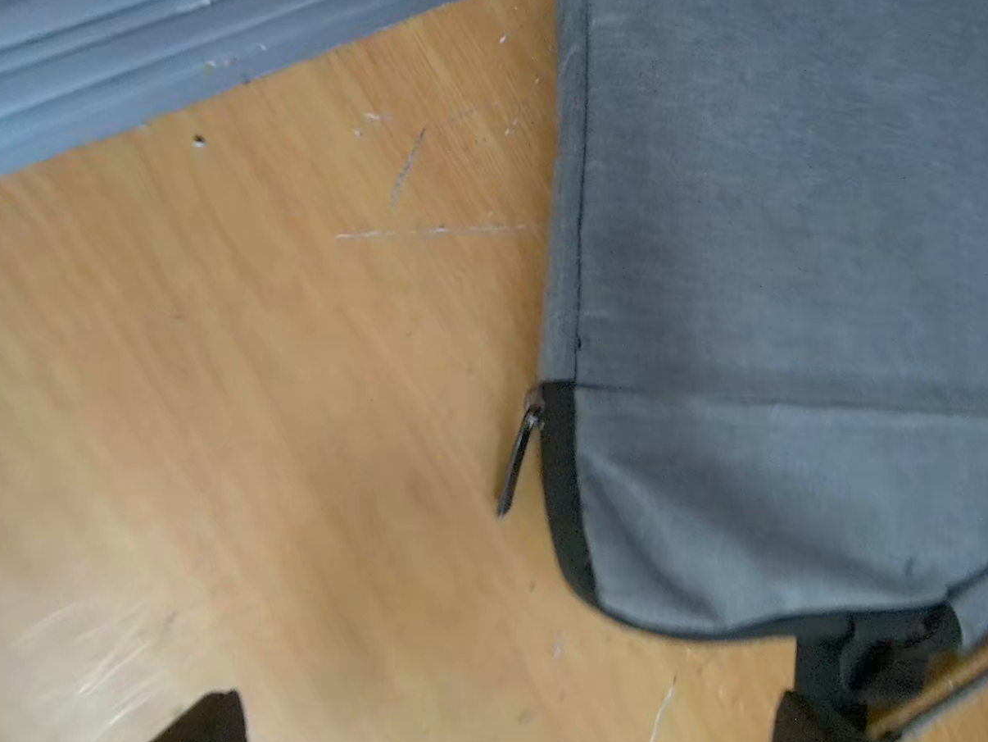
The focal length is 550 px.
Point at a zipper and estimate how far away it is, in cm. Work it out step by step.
Pixel: (536, 394)
Opposite edges: (505, 515), (540, 386)
Size in pixels = sqrt((540 - 505)^2 + (515 - 386)^2) = 134 px
True size: about 4.1 cm
Depth = focal length * true size / size in pixels = 550 * 4.1 / 134 = 16.8 cm
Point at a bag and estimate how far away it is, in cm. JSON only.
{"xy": [896, 401], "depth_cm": 19.2}
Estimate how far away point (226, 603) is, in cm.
16.2
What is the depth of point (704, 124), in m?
0.182
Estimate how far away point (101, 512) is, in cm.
15.7
